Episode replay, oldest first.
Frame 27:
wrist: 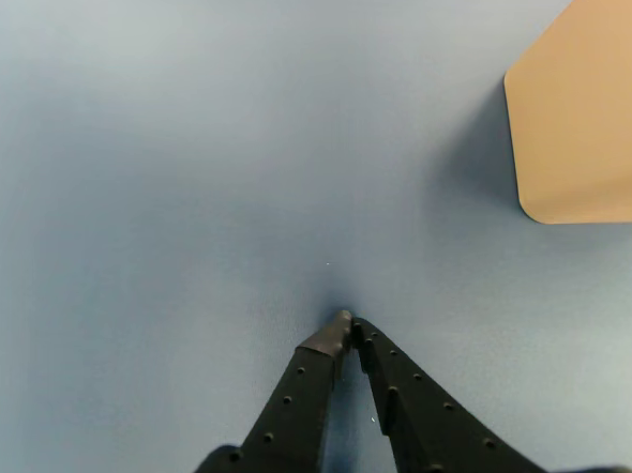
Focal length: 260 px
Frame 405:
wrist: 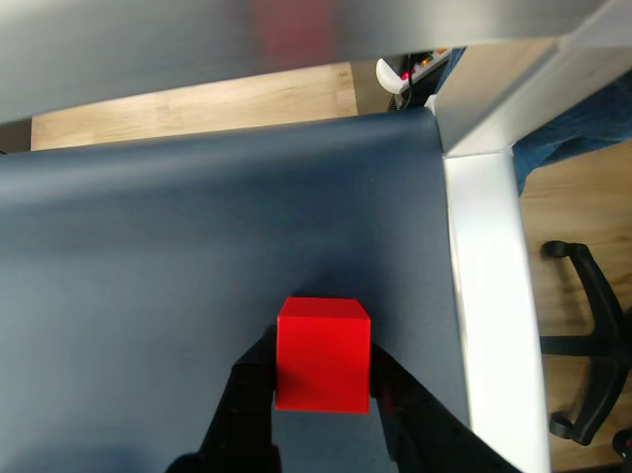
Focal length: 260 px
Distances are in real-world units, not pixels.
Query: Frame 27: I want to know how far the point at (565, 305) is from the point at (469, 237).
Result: The point at (469, 237) lies at a distance from the point at (565, 305) of about 5.0 cm.
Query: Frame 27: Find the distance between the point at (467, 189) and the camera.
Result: The depth of the point at (467, 189) is 12.8 cm.
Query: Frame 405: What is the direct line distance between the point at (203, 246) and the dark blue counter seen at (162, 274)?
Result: Measured point to point, the point at (203, 246) and the dark blue counter seen at (162, 274) are 2.8 cm apart.
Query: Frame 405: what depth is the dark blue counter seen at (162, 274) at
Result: Along the camera's viewing axis, the dark blue counter seen at (162, 274) is 14.3 cm out.
